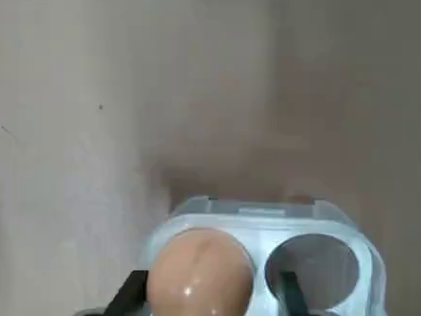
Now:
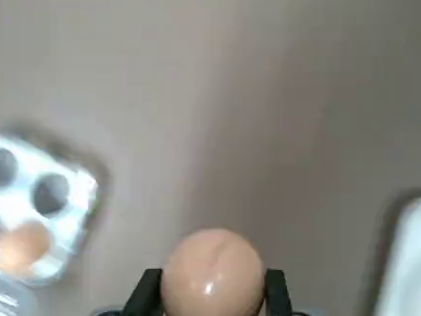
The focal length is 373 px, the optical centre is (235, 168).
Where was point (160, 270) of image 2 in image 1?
on the gripper
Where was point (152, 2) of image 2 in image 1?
out of view
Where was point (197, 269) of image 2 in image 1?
moved
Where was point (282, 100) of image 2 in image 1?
out of view
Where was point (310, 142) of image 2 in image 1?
out of view
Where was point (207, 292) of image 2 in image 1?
moved
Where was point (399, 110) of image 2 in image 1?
out of view
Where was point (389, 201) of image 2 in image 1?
out of view
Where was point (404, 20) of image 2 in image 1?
out of view
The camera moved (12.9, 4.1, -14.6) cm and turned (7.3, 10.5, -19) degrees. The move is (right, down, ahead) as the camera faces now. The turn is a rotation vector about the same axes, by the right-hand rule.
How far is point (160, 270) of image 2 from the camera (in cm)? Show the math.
Match in image 1: it moves with the camera, so can't triangulate
Depth ≈ 14.7 cm
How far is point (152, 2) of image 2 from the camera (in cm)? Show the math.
Match in image 1: out of view, so can't triangulate
Depth ≈ 31.8 cm
